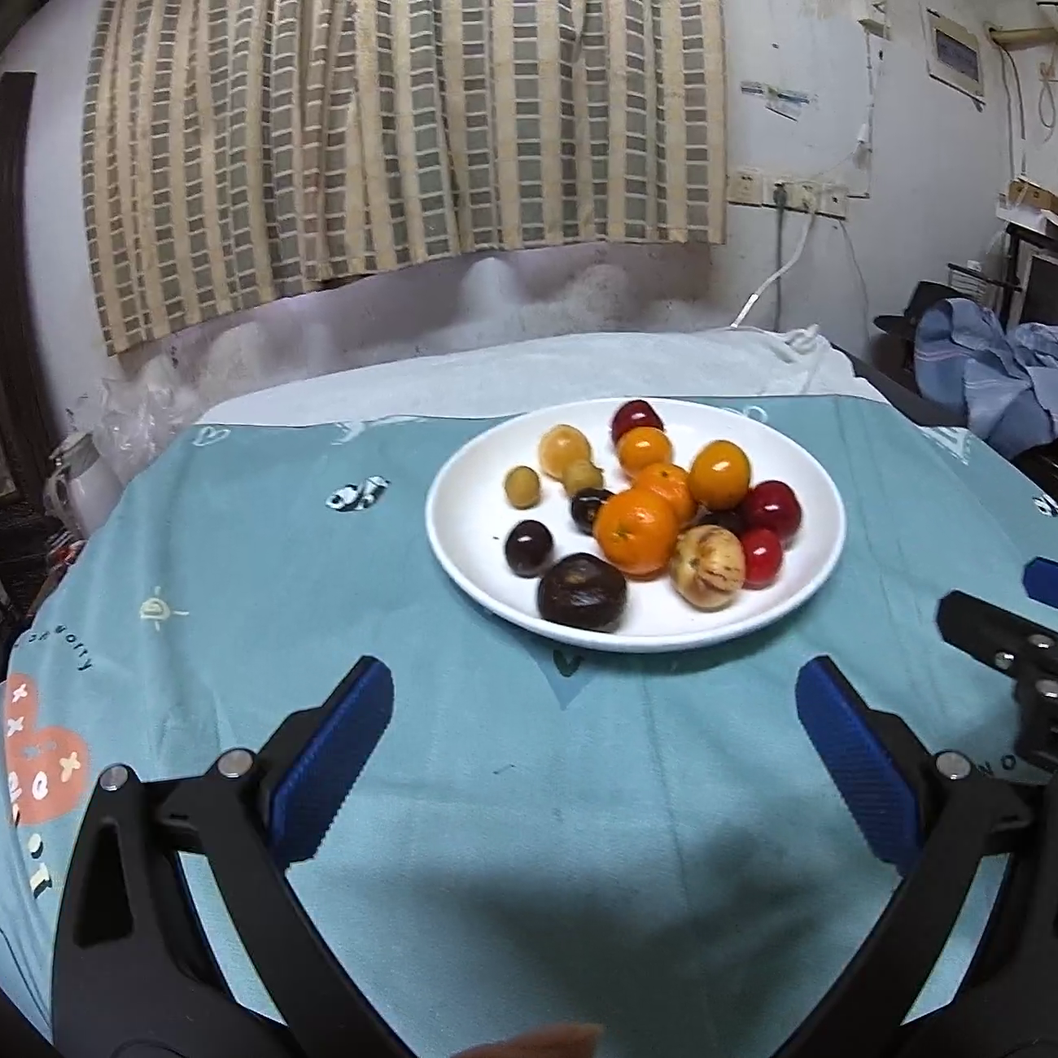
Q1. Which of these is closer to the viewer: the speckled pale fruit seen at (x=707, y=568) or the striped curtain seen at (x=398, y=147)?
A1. The speckled pale fruit, it seems.

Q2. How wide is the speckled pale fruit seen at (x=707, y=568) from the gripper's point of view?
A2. Best guess: 3.9 cm.

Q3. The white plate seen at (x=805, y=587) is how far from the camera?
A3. About 22.8 cm.

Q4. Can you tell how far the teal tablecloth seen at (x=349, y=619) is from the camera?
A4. Close to 25.7 cm.

